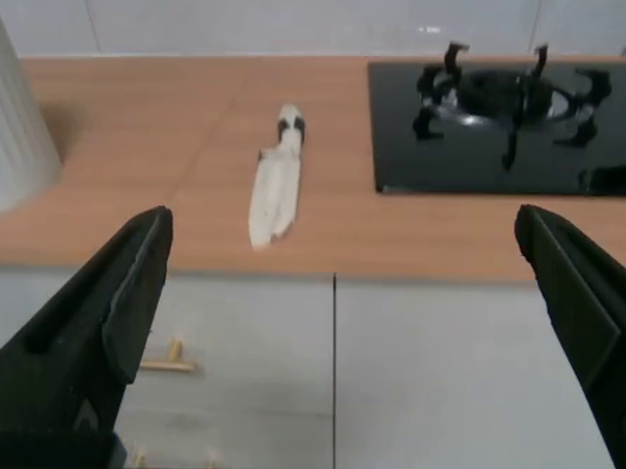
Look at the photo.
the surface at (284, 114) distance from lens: 50.1 cm
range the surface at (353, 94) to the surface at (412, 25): 35.2 cm
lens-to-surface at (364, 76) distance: 63.6 cm
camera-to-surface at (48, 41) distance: 88.3 cm
